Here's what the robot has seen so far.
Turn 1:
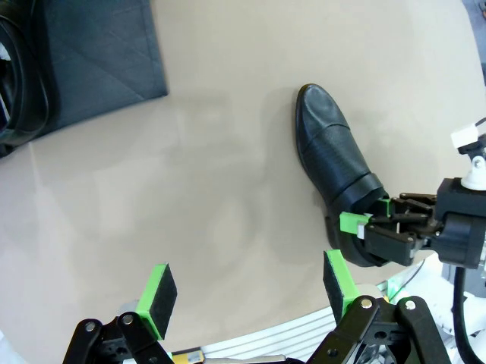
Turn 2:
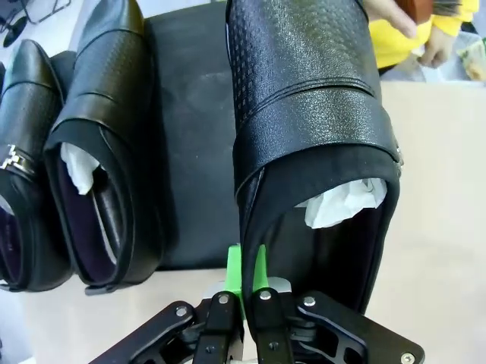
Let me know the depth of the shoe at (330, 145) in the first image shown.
13.7in
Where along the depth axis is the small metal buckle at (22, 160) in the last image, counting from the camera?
7.1in
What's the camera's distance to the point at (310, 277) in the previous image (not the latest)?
17.4in
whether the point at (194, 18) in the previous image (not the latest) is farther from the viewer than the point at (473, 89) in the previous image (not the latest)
No
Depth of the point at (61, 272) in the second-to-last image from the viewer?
13.8in
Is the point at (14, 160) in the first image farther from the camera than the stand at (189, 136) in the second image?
Yes
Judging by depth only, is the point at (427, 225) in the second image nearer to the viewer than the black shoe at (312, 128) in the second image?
No
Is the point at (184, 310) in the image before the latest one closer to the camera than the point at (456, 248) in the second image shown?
No
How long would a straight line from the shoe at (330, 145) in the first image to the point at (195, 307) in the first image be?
12.5in
